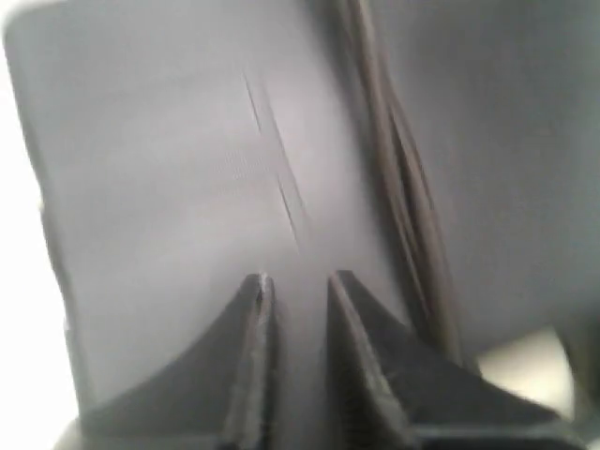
What's the distance from my viewpoint to the point at [250, 414]? (Unit: m) Format: JSON
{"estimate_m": 0.06}
How far does the point at [238, 361] lie from the point of view of this shot? (Unit: m) Format: JSON
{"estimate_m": 0.07}
Range to the point at [368, 425]? (Unit: m) Format: JSON
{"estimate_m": 0.06}
